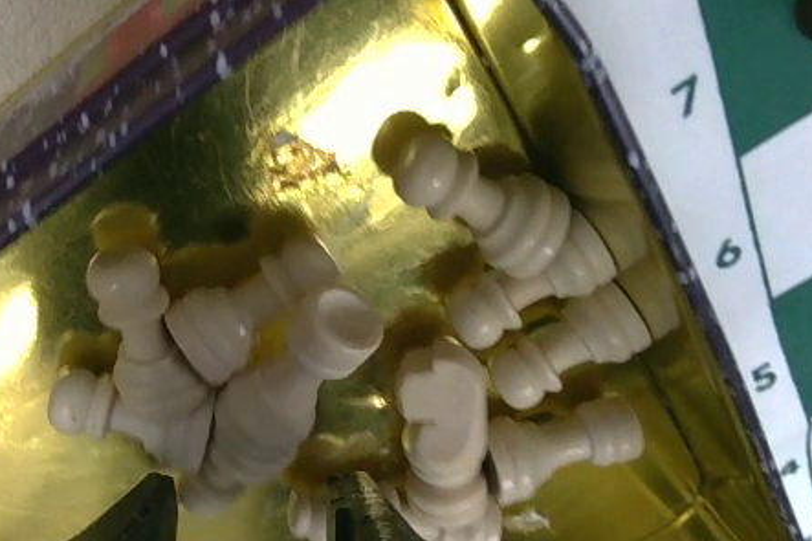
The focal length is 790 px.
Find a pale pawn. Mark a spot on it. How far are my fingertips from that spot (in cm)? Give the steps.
Where the fingertips would meet: at (261, 491), depth ≈ 14.8 cm
Pale pawn: at (213, 318), depth ≈ 12.6 cm
Forward = object depth − fingertip depth = 12.6 − 14.8 = -2.2 cm
Right of the fingertips ≈ -0.7 cm
Down from the fingertips ≈ -3.1 cm
Straight-line distance = √(forward² + right² + down²) = √((-2.2)² + (-0.7)² + (-3.1)²) = 3.9 cm
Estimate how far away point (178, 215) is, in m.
0.127
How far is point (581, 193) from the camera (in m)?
0.123
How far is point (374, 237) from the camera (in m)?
0.135
